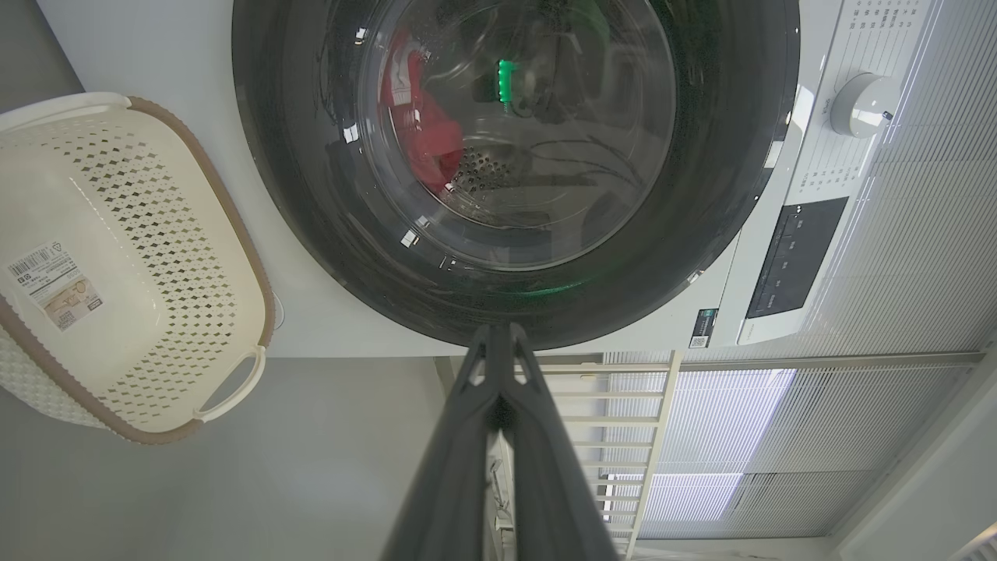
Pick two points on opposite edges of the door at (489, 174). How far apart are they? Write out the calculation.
True span ≈ 47.2 cm
Edges: (260, 174), (763, 174)
Span in the image = 763 - 260 = 503 px
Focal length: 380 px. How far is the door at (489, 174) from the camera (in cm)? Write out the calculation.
Distance from the camera = focal length × true span / span in the image = 380 × 47.2 / 503 = 35.7 cm
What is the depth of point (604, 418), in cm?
154.4
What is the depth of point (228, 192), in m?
0.429
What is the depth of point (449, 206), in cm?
47.2
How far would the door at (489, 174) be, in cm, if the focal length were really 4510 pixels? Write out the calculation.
Distance from the camera = focal length × true span / span in the image = 4510 × 47.2 / 503 = 423.2 cm
